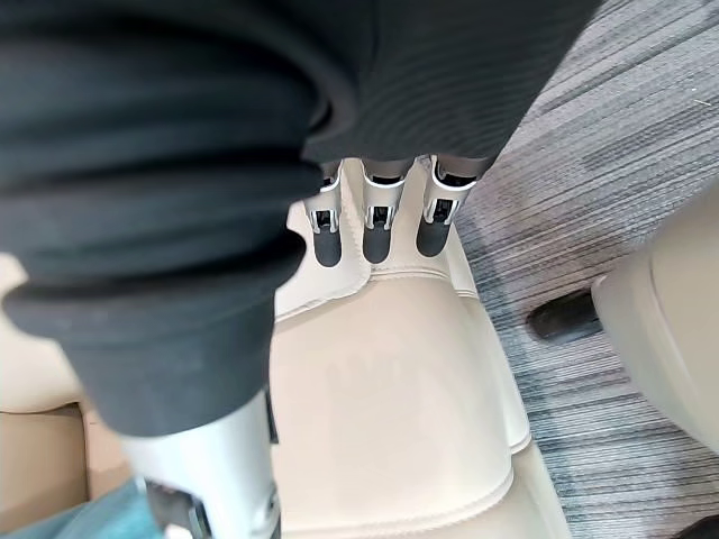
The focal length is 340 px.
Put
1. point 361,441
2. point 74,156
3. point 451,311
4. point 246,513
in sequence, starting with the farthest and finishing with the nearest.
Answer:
point 451,311 → point 361,441 → point 246,513 → point 74,156

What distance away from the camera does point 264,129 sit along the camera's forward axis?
0.05 metres

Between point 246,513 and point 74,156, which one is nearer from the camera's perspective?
point 74,156

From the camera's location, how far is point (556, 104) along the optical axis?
1.780 ft

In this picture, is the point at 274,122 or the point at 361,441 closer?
the point at 274,122

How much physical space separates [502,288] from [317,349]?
400mm

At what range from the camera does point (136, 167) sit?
1.59 inches

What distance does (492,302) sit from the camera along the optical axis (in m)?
0.58

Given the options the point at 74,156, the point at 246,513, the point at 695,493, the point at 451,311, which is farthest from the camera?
the point at 695,493

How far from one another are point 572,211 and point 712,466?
389mm

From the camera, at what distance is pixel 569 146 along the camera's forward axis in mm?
530

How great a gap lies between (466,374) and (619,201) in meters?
0.39

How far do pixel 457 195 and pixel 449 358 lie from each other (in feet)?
0.66

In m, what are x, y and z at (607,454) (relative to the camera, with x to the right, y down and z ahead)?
(0.375, 0.249, 0.496)

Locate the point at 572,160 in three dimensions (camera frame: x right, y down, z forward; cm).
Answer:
(34.3, -19.3, 52.7)

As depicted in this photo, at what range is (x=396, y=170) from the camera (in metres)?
0.13

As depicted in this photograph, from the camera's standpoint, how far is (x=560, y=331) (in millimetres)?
529

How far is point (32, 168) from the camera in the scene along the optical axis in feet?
0.12

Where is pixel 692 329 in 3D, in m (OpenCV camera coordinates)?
(0.160, 0.021, 0.157)

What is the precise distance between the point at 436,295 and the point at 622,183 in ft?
1.26

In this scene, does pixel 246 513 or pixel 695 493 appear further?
pixel 695 493

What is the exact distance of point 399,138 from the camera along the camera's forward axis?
0.239ft
